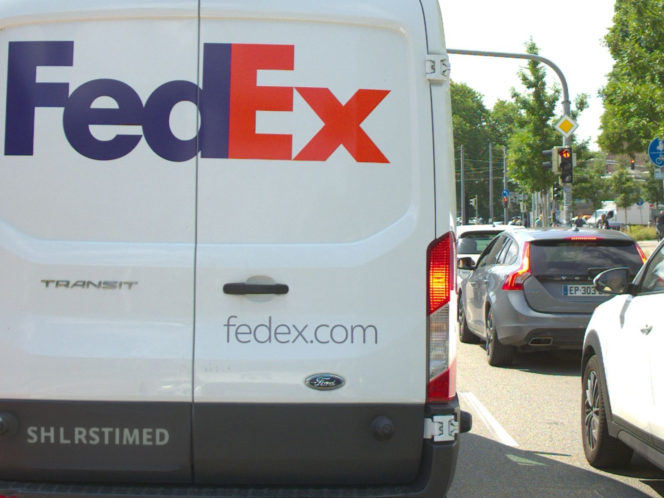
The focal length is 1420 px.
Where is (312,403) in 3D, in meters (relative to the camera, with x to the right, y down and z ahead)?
(-0.07, 0.55, 5.12)

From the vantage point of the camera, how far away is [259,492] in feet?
16.7

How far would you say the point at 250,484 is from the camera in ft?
16.7

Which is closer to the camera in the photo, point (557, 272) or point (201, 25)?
point (201, 25)

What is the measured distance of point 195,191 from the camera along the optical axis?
17.1ft

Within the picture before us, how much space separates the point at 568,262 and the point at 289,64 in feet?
31.1

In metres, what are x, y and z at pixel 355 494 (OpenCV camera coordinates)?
(0.08, 0.88, 5.11)

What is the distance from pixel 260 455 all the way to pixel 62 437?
2.44ft

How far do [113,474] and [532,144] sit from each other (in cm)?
3672

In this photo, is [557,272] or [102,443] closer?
[102,443]

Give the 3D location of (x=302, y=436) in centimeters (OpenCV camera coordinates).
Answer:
(-10, 67, 510)

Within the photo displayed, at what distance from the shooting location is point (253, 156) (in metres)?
5.17

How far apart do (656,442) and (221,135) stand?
3418 millimetres

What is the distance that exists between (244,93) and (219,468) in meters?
1.36

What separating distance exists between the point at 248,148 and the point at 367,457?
1.20m

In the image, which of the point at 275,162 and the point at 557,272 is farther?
the point at 557,272

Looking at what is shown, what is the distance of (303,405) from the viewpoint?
5.14m

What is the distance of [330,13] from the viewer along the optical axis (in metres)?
5.27

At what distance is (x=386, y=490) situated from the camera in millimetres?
5079

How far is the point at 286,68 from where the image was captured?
5.22 m

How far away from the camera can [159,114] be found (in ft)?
17.0
